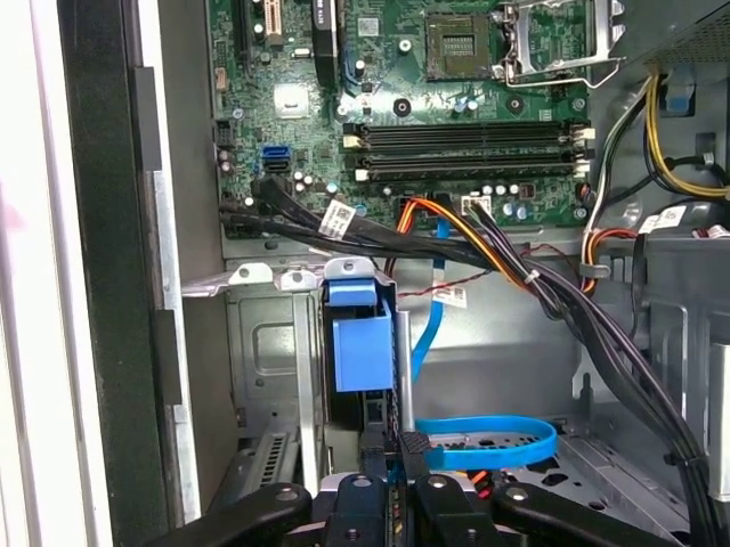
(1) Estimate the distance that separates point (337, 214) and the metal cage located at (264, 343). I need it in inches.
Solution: Roughly 5.1 in in a straight line.
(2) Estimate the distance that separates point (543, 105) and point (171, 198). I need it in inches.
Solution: Roughly 10.0 in in a straight line.
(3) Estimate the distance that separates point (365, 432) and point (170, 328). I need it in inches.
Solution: Roughly 3.0 in in a straight line.
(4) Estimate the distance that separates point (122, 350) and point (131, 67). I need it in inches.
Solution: Roughly 3.4 in in a straight line.
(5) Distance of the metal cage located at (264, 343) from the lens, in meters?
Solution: Roughly 0.315 m from the viewpoint.
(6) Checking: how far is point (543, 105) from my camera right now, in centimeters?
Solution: 29.9 cm.
